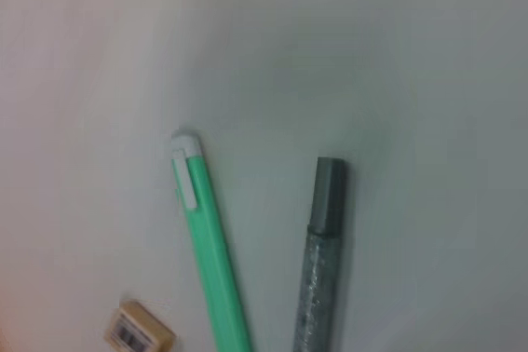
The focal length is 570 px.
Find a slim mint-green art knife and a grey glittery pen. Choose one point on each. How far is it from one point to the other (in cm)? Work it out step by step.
Slim mint-green art knife: pixel (216, 267), depth ≈ 26.1 cm
Grey glittery pen: pixel (316, 296), depth ≈ 24.0 cm
Offset in the image plane ≈ 4.6 cm
Depth offset = 26.1 - 24.0 = 2.1 cm
Straight-line distance = sqrt(offset in the image plane^2 + depth offset^2) = sqrt(4.6^2 + 2.1^2) = 5.1 cm
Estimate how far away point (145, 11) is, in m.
0.30
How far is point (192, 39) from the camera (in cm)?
28.3
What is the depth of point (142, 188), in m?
0.29
